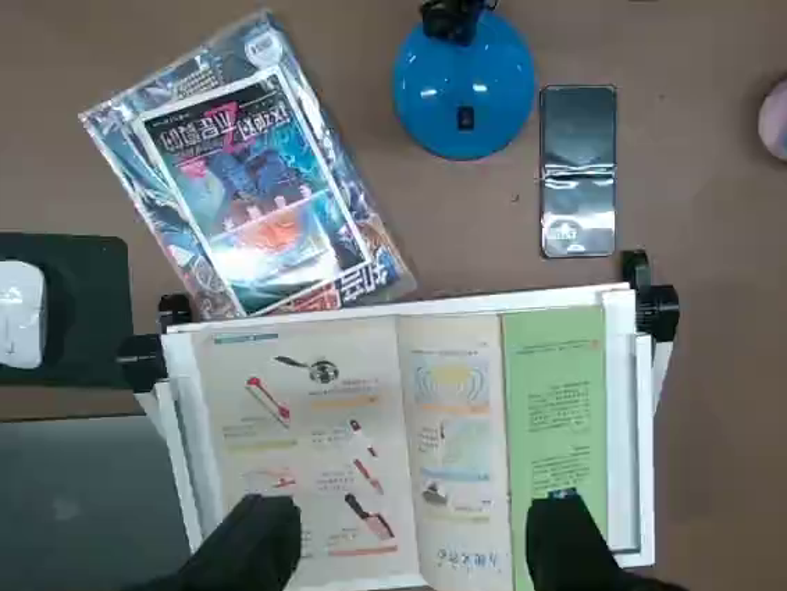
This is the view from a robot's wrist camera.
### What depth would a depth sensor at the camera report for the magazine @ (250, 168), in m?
0.517 m

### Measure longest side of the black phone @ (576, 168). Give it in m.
0.168 m

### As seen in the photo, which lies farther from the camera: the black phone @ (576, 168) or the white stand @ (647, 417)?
the black phone

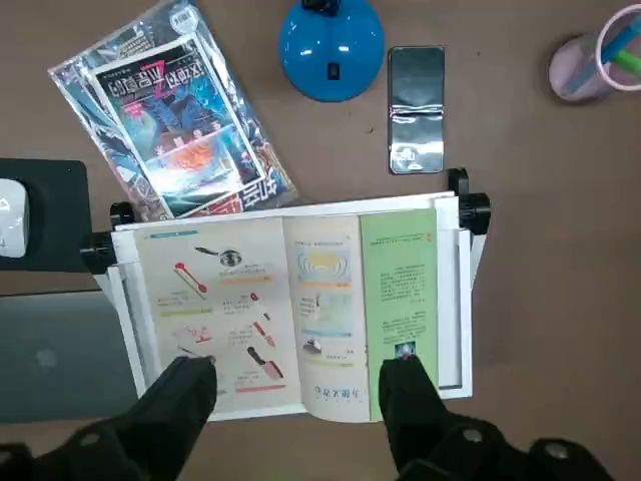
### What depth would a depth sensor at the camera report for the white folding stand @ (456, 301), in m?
0.466 m

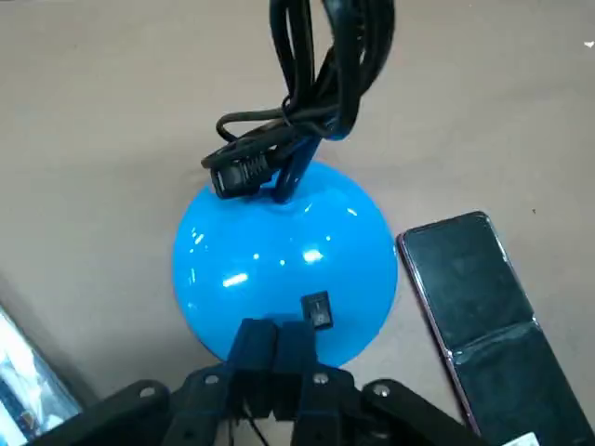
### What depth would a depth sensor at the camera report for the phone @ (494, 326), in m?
0.233 m

